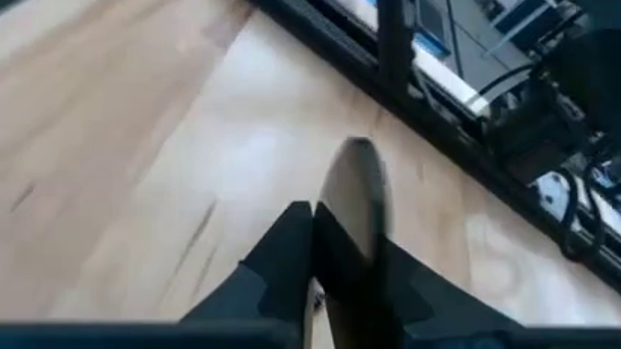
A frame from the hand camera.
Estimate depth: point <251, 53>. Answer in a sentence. I'd say 0.330 metres.
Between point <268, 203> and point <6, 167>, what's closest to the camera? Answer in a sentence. Point <6, 167> is the nearer one.
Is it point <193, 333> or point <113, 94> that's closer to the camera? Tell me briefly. Going with point <193, 333>.
